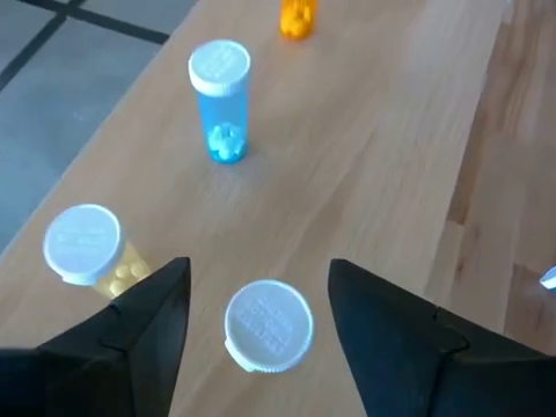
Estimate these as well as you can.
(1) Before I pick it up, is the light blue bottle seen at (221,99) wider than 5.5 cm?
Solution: no
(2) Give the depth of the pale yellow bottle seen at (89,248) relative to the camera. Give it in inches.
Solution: roughly 5.0 in
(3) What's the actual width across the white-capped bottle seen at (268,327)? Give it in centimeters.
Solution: roughly 2.7 cm
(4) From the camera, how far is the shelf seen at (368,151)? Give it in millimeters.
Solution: roughly 208 mm
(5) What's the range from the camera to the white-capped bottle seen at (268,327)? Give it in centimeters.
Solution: roughly 11.2 cm
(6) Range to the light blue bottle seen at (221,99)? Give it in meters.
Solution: roughly 0.165 m
